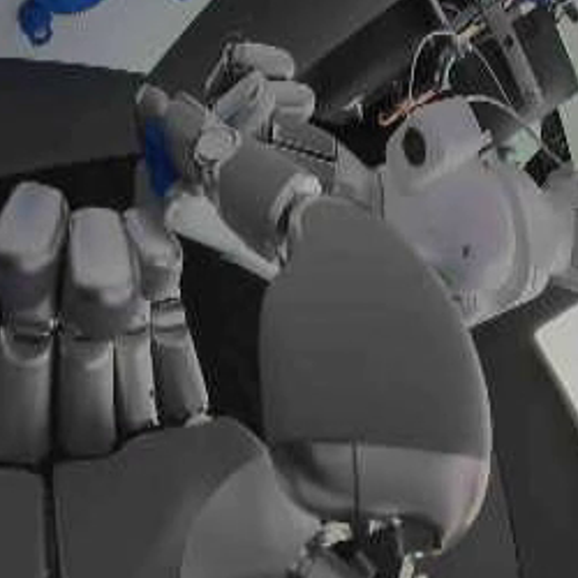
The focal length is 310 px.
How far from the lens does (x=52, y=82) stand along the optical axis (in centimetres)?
18.8

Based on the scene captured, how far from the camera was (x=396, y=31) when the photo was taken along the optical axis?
114.4 centimetres

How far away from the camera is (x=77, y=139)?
300 mm

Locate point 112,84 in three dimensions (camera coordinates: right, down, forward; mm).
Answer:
(-177, -170, 256)

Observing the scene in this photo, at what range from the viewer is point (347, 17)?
0.47 metres

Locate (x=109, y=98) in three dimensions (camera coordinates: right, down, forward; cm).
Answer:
(-19.2, -16.9, 27.5)

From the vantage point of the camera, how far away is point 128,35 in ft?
0.67

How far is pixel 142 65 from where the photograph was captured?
0.26 metres

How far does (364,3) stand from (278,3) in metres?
0.24

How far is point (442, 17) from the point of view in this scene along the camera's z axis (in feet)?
3.32

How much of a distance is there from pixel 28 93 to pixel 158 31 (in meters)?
0.13

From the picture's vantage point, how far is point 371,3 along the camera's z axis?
469 mm

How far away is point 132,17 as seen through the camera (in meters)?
0.19

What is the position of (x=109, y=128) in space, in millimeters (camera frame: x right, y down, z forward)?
(-227, -167, 334)
